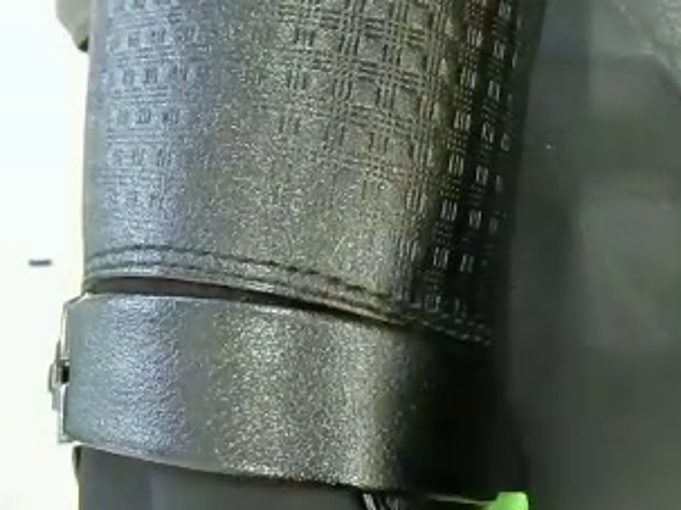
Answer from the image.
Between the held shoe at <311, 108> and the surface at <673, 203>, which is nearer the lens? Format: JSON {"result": "held shoe at <311, 108>"}
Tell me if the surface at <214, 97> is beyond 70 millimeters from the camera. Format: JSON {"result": true}
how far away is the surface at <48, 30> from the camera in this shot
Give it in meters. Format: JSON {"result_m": 1.806}
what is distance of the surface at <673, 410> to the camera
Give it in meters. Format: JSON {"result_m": 0.185}
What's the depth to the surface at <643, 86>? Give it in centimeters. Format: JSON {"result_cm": 17.5}
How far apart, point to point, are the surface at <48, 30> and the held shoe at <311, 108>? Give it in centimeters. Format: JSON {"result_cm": 191.3}
